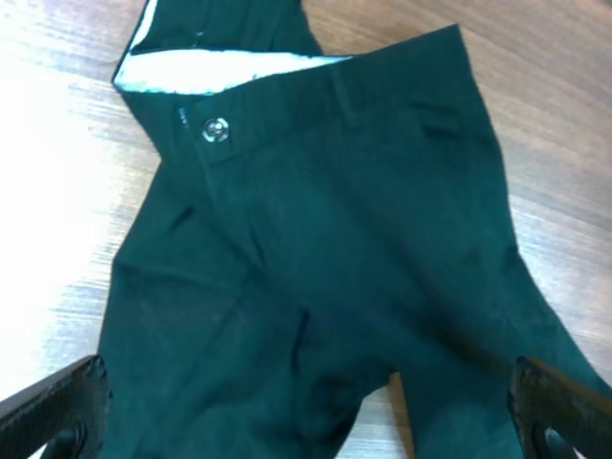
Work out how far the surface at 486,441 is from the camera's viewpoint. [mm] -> 378 millimeters.
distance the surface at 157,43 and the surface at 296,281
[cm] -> 19.8 centimeters.
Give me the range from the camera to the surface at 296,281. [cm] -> 31.9 centimeters.
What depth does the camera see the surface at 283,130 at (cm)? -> 30.8 centimeters.
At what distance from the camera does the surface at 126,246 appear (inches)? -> 11.5 inches.
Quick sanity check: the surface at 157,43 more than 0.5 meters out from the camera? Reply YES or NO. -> NO.
